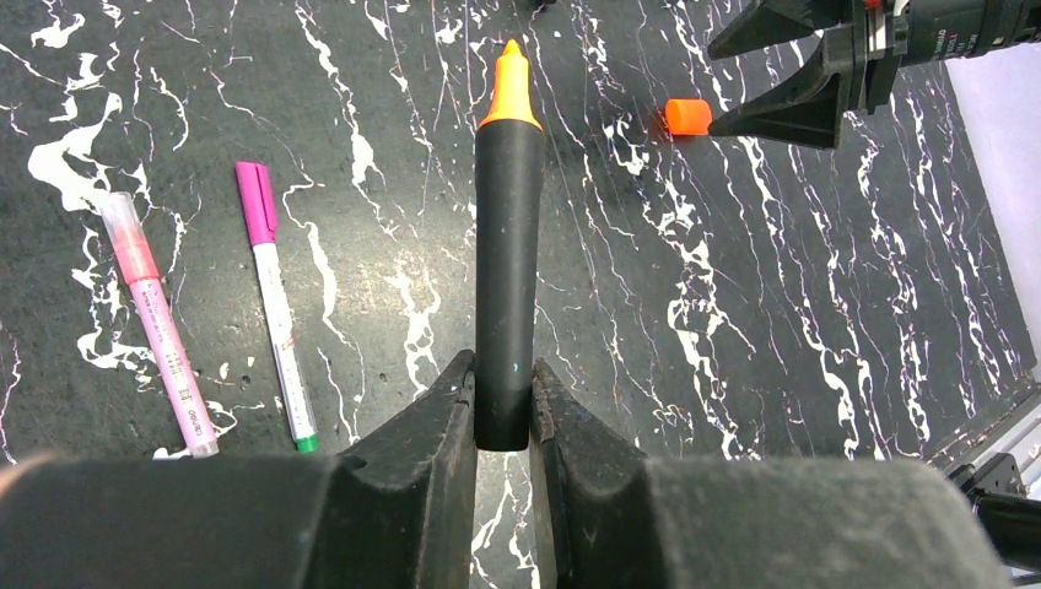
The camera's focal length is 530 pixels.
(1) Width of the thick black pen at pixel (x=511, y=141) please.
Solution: 0.014 meters
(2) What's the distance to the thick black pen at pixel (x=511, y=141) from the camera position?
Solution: 0.116 meters
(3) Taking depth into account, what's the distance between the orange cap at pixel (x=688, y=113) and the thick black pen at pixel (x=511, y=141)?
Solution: 0.319 meters
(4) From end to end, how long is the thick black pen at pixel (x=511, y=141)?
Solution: 0.098 meters
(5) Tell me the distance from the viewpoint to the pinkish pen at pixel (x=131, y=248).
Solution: 0.223 meters
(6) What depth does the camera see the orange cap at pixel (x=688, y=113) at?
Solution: 0.389 meters
